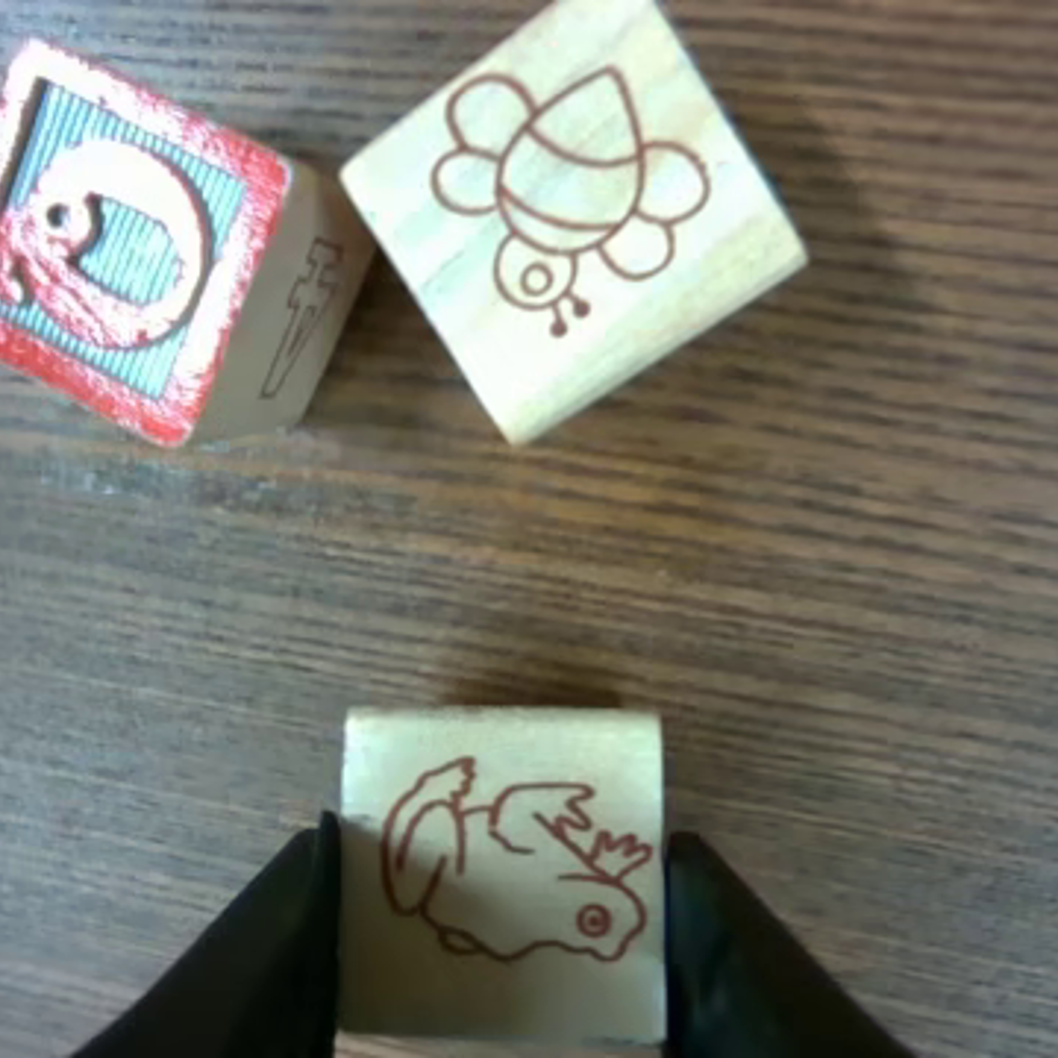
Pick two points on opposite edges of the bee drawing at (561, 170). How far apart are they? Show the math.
True size: about 2.1 cm
Edge pixels: (494, 74), (637, 279)
Size in pixels = sqrt((637 - 494)^2 + (279 - 74)^2) = 250 px
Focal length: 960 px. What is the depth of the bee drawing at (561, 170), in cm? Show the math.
Depth = focal length * true size / size in pixels = 960 * 2.1 / 250 = 8.1 cm
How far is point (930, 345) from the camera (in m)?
0.107
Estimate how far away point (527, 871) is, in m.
0.092
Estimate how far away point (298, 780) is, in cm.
13.1
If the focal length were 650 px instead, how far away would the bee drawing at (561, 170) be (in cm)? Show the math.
Depth = focal length * true size / size in pixels = 650 * 2.1 / 250 = 5.5 cm
